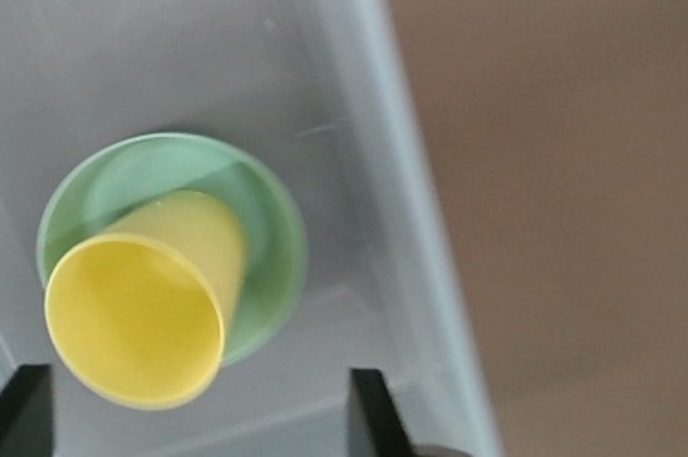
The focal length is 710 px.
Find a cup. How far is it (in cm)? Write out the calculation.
Position in the image: (139, 298)
Edges: (54, 269), (231, 317)
Size in the image = √((231 − 54)² + (317 − 269)²) = 183 px
Physical size ≈ 7.0 cm
Depth = focal length × physical size / size in the image = 710 × 7.0 / 183 = 27.2 cm
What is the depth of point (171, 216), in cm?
30.3
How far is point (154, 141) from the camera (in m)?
0.359
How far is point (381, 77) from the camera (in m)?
0.258
